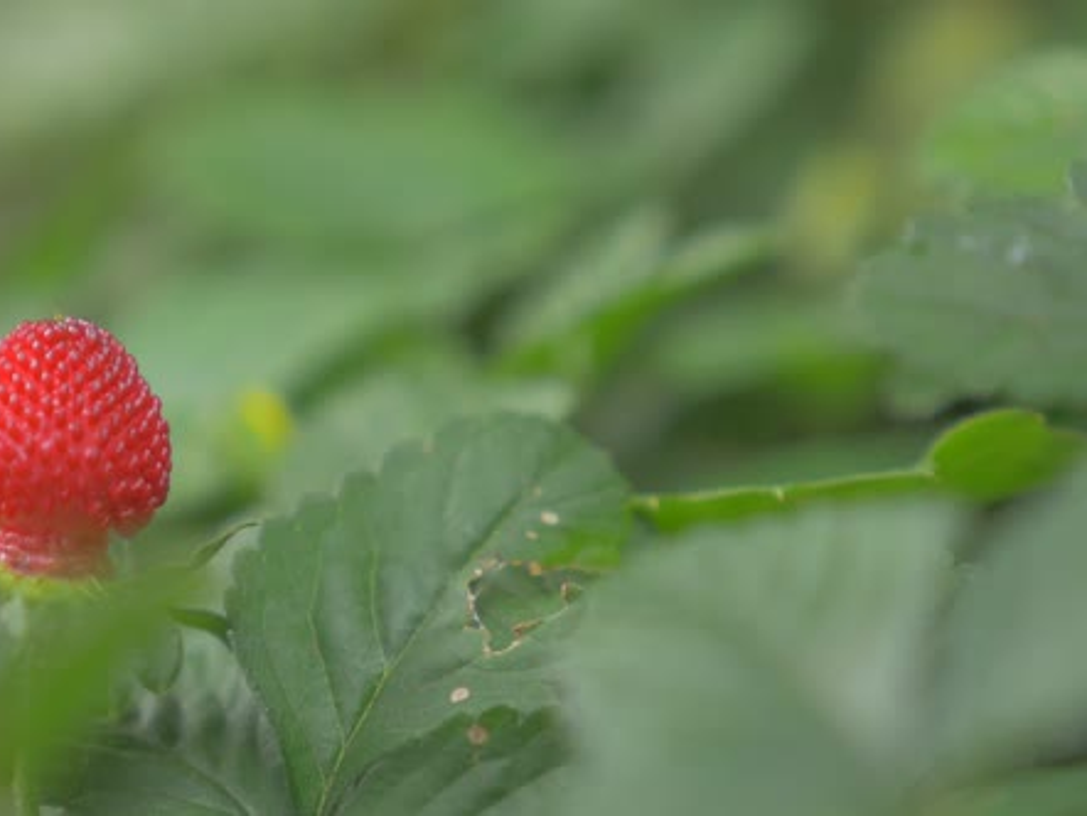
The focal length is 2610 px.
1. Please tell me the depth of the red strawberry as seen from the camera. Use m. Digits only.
0.137
